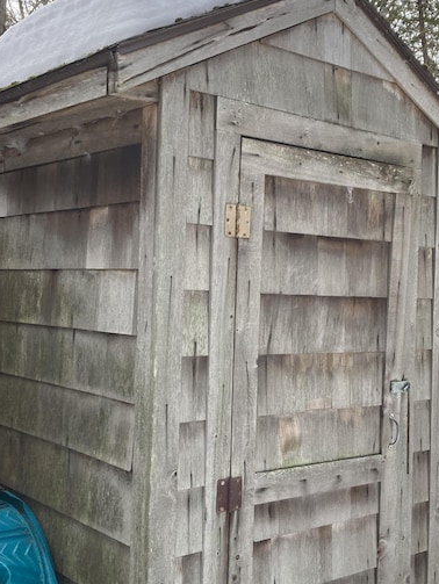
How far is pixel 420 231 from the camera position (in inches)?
129

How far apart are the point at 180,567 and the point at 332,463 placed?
30.4 inches

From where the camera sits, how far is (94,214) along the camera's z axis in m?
2.73

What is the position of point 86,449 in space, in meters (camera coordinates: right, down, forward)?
(-0.48, 0.57, 2.70)

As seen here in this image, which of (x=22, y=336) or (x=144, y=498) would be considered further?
(x=22, y=336)

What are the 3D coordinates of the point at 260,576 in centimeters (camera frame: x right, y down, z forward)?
(15, 103, 269)

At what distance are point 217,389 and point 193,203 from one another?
2.06 feet

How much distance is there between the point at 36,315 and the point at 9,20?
27.4 ft

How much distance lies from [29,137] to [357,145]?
134cm

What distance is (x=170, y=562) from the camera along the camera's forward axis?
2399 mm

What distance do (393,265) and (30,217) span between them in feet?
4.99

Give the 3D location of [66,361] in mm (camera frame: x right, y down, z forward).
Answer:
(-581, 265, 2848)

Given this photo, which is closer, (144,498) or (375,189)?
(144,498)

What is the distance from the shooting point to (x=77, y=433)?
276 centimetres

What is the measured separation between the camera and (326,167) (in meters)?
2.84

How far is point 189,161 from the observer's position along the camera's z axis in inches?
96.7

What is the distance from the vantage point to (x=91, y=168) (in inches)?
109

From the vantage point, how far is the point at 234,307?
2564 mm

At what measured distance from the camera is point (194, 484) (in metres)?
2.47

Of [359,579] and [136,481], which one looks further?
[359,579]

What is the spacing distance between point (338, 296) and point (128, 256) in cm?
88
